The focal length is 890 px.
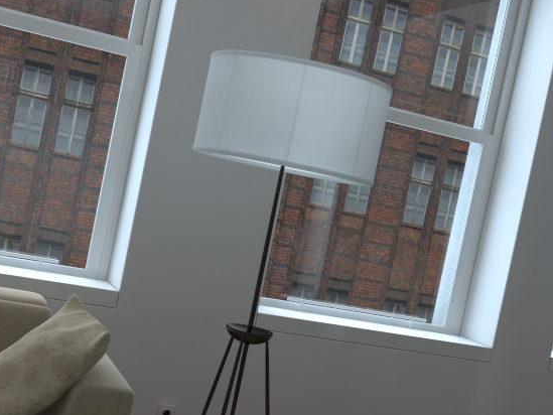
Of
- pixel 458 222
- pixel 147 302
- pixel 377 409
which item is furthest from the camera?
pixel 458 222

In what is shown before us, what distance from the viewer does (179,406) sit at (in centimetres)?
427

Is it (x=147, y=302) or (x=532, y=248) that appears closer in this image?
(x=147, y=302)

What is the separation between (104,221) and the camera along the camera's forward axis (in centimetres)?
440

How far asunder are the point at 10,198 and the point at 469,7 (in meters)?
2.72

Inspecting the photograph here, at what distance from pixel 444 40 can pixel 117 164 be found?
1.98 m

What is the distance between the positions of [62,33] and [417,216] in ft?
7.06

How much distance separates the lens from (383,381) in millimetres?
4660

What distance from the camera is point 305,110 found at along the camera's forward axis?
10.0 feet

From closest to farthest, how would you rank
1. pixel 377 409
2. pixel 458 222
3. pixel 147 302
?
pixel 147 302
pixel 377 409
pixel 458 222

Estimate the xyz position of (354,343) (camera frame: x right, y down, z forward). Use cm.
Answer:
(40, 70, 458)

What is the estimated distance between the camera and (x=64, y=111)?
4.30 m

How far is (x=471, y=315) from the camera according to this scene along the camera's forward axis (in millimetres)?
5115

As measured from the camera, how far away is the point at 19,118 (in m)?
4.23

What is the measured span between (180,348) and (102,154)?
1020 millimetres

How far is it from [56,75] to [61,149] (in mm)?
355

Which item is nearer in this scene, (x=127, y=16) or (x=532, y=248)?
(x=127, y=16)

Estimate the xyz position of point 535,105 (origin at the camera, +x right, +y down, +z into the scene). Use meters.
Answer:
(1.42, -0.56, 4.95)

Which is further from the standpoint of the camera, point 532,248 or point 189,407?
point 532,248

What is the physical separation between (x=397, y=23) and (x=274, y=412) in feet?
7.20

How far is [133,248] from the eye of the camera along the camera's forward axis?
4.13 meters

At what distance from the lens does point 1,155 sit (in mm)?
4211

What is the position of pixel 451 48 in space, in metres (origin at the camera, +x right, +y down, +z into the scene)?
(0.98, -0.89, 5.06)
